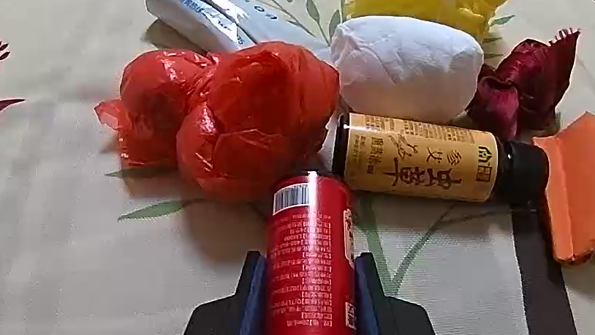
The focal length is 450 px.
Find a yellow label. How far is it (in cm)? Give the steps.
Position in the image: (420, 161)
Opposite edges: (411, 197), (421, 122)
Apparent size = √((421 - 411)² + (197 - 122)²) = 76 px
Physical size ≈ 2.3 cm
Depth = focal length × physical size / apparent size = 450 × 2.3 / 76 = 13.6 cm
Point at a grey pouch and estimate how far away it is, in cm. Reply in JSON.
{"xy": [201, 6], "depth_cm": 17.6}
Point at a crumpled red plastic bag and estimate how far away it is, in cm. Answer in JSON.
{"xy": [229, 116], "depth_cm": 11.9}
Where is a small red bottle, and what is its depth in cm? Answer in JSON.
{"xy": [311, 270], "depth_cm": 10.5}
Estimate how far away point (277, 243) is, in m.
0.113
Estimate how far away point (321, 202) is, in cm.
11.6
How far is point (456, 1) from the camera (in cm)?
17.0
